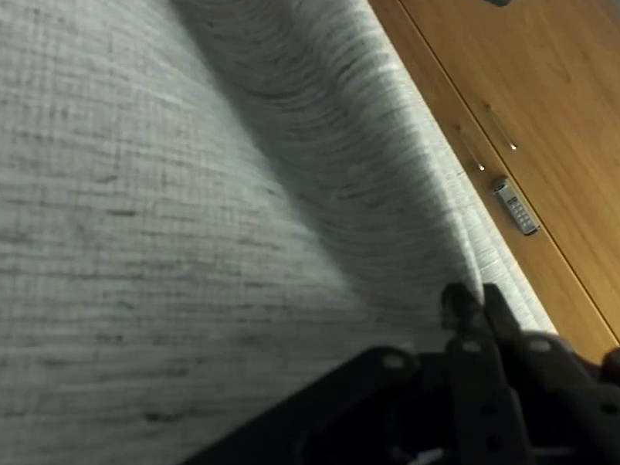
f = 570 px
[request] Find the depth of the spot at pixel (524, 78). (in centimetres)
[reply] Approximately 111.3 centimetres
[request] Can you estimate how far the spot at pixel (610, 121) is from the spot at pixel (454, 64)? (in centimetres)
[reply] Approximately 33.4 centimetres
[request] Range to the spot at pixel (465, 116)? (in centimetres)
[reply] Approximately 118.7 centimetres
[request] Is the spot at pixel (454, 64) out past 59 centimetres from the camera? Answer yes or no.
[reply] Yes
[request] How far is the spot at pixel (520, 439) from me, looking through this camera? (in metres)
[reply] Approximately 0.087 metres
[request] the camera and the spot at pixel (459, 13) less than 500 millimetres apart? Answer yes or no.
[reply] No
